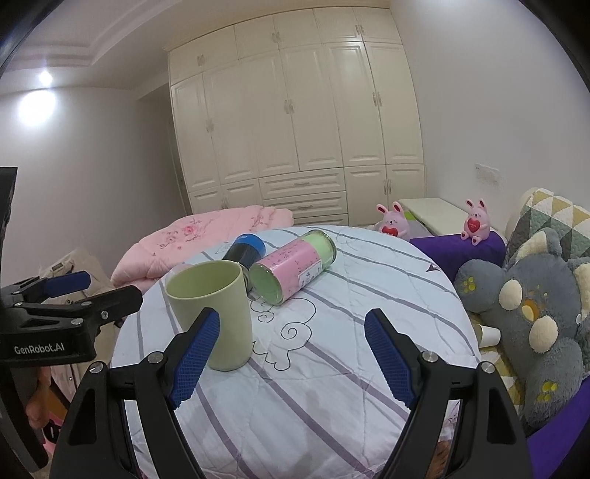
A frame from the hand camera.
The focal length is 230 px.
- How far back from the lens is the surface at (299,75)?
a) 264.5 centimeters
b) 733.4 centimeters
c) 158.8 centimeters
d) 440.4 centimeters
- c
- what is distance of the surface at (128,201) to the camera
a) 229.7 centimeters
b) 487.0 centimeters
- a
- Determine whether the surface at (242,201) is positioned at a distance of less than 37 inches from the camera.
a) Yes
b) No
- b
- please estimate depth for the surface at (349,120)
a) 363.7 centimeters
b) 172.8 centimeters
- b
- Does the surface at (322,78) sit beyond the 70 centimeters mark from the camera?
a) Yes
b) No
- a
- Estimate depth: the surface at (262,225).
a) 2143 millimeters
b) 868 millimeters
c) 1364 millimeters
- c
